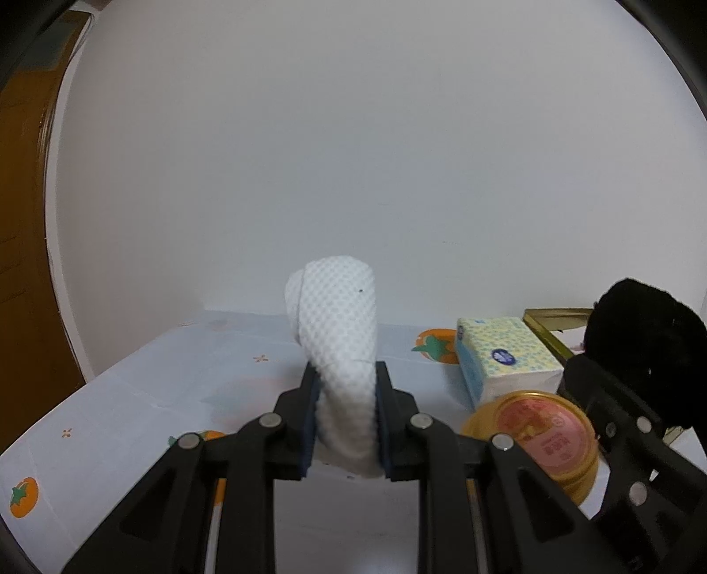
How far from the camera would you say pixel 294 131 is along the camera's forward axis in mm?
319

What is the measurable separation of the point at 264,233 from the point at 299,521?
36.5 centimetres

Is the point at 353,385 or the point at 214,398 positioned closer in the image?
the point at 353,385

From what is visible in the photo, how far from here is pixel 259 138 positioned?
330 millimetres

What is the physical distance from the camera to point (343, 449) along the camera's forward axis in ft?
0.296

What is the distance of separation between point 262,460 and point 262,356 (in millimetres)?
268

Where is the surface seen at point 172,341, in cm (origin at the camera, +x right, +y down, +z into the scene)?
(-25.6, 5.8, 33.2)

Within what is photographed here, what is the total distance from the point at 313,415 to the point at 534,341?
264mm

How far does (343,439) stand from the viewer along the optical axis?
9.1cm

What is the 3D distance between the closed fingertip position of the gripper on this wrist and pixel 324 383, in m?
0.029

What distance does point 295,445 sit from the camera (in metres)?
0.073

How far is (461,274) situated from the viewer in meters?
0.346

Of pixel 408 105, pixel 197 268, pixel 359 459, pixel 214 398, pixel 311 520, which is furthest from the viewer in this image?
pixel 197 268

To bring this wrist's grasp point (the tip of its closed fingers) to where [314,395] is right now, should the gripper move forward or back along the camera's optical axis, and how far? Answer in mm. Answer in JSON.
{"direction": "back", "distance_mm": 33}

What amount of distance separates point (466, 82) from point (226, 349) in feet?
1.566

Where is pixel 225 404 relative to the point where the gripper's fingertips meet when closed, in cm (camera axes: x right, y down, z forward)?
(-11.9, 6.3, 10.0)

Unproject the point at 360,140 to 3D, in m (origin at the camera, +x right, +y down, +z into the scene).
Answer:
(0.015, -0.210, 0.310)

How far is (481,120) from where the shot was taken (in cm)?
26.3

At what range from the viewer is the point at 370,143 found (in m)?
0.309

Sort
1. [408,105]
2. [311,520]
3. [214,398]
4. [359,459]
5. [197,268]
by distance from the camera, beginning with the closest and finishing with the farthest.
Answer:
[359,459] < [311,520] < [214,398] < [408,105] < [197,268]

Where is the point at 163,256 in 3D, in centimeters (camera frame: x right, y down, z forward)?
(-36.6, -9.0, 44.1)

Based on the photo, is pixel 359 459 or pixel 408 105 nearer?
pixel 359 459

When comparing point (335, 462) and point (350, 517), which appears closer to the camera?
point (335, 462)

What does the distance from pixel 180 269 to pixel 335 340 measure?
0.462 metres

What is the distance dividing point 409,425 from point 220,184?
428 mm

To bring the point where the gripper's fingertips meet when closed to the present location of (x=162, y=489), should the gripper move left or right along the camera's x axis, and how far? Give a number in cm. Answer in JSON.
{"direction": "left", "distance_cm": 5.1}

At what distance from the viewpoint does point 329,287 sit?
0.406 feet
